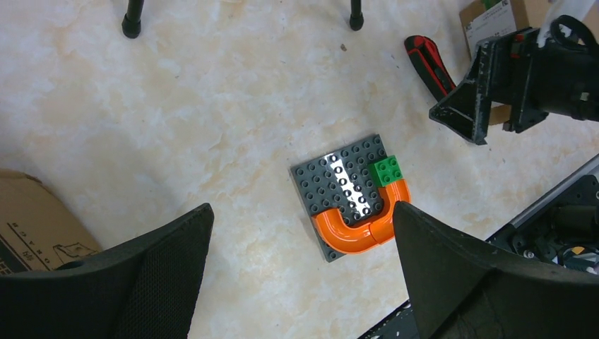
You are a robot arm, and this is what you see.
**Question:** Can you tell how far the spot at pixel [274, 128] is from the camera (millimeters)?
**Answer:** 382

**Question:** Tell me how far into the scene the spot at pixel [97, 58] sits, measured from the camera. I need it in millimeters.
**Answer:** 337

**Question:** Say the depth of the spot at pixel [453, 69]. I need it in millimeters.
**Answer:** 450

**Question:** What's the distance from my viewpoint to the spot at pixel [359, 81] (millimeters)?
**Answer:** 412

**Question:** Guess how far the spot at pixel [144, 282] is from the lens. I need it in millimeters.
**Answer:** 83

**Question:** I want to know how far the spot at pixel [359, 81] is from the spot at pixel [489, 30]. I need it in millimeters.
**Answer:** 190

**Question:** Depth estimate for the spot at pixel [489, 30], please. I need it in millimeters.
**Answer:** 410

**Question:** How far away from the viewer does the spot at pixel [427, 297] sit (millimeters)?
**Answer:** 109

